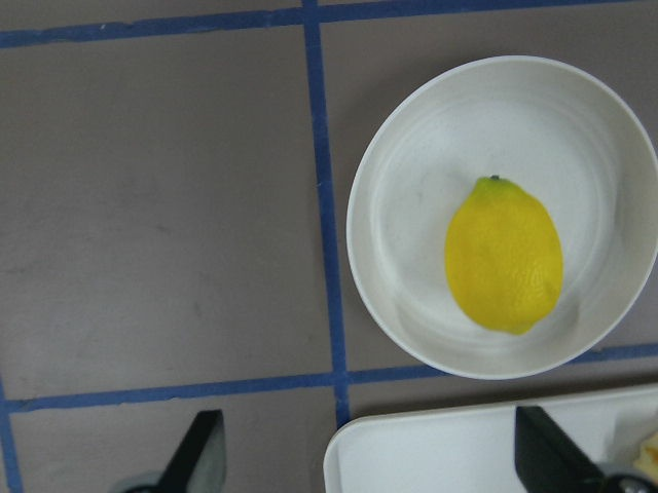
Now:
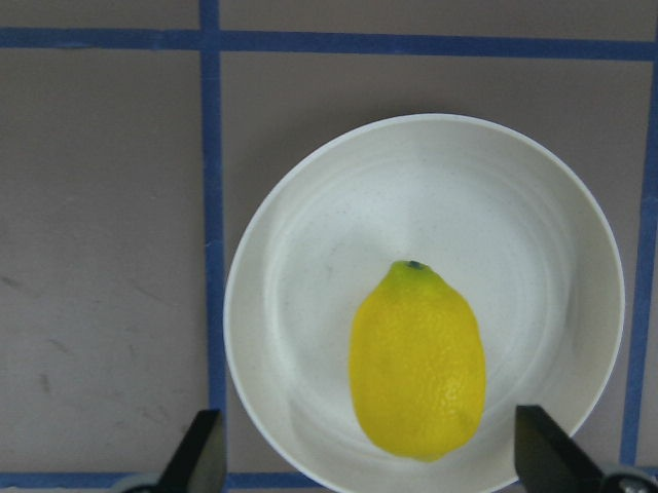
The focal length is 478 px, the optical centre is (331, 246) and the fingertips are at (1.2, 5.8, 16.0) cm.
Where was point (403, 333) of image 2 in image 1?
[497, 226]
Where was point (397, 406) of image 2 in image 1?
[497, 283]
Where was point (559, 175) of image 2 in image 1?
[605, 98]
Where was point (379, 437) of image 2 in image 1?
[481, 312]
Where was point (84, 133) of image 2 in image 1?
[215, 100]
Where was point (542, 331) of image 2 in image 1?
[595, 232]
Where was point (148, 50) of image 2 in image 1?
[262, 28]
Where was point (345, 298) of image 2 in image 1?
[434, 218]
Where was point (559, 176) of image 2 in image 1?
[605, 99]
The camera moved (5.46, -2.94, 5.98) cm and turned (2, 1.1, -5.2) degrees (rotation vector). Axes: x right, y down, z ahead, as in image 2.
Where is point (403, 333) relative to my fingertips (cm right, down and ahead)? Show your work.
Same point in image 1: (497, 226)
Lens distortion: small
With the camera's turn undone = (497, 226) rotated by (-2, -1.1, 5.2) degrees = (487, 257)
Disparity in x = 487 − 403 = 84 px
Pixels from centre = 487 − 331 = 156 px
Depth = (focal length × move right − pixels from centre × move ahead) ÷ disparity = (478 × 5.46 − 156 × 5.98) ÷ 84 = (2609.88 − 932.88) ÷ 84 = 1677 ÷ 84 = 20.0 cm
Right of the camera = (x − centre x) × depth ÷ focal length = (403 − 331) × 20.0 ÷ 478 = 3.0 cm
Down from the camera = (y − centre y) × depth ÷ focal length = (333 − 246) × 20.0 ÷ 478 = 3.6 cm
Offset = (right, down, depth) − fingertips = (3.0, 3.6, 20.0) − (1.2, 5.8, 16.0) = (1.8, -2.2, 4.0) cm
Between the fingers? no
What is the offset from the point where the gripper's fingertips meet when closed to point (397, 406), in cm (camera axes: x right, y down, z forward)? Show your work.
Same point in image 1: (497, 283)
Lens distortion: small
With the camera's turn undone = (497, 283) rotated by (-2, -1.1, 5.2) degrees = (483, 314)
Disparity in y = 314 − 406 = -92 px
Pixels from centre = 314 − 246 = 68 px
Depth = (focal length × move down − pixels from centre × move ahead) ÷ disparity = (478 × (-2.94) − 68 × 5.98) ÷ (-92) = (-1405.32 − 406.64) ÷ (-92) = -1811.96 ÷ (-92) = 19.7 cm
Right of the camera = (x − centre x) × depth ÷ focal length = (397 − 331) × 19.7 ÷ 478 = 2.7 cm
Down from the camera = (y − centre y) × depth ÷ focal length = (406 − 246) × 19.7 ÷ 478 = 6.6 cm
Offset = (right, down, depth) − fingertips = (2.7, 6.6, 19.7) − (1.2, 5.8, 16.0) = (1.5, 0.8, 3.7) cm
Between the fingers? no
